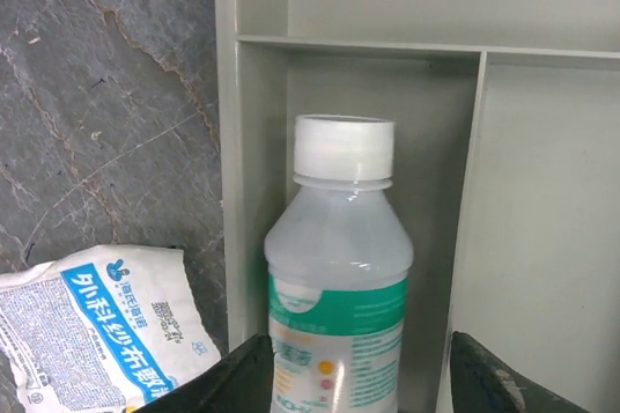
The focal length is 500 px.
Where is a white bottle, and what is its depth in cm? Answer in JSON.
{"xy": [339, 248], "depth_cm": 13.7}
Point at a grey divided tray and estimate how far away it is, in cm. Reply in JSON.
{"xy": [595, 115], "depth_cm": 14.9}
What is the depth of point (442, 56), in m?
0.134
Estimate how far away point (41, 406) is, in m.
0.226
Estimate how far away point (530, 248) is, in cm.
16.7
